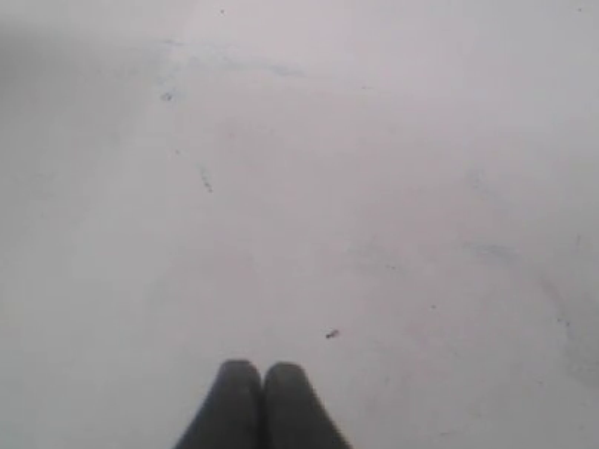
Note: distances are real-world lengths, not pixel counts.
**Question:** Work out how far pixel (531, 298) is from pixel (519, 304).
**Answer:** 0.9 cm

**Question:** Work out how far pixel (363, 423) is from pixel (221, 17).
**Answer:** 28.5 cm

**Question:** Work out how far pixel (266, 107) is from pixel (71, 48).
**Answer:** 11.8 cm

**Question:** Quick one: depth of pixel (369, 325)?
**Answer:** 33.6 cm

**Question:** What's the z-distance of pixel (363, 423) from the camera?
**Answer:** 30.3 cm

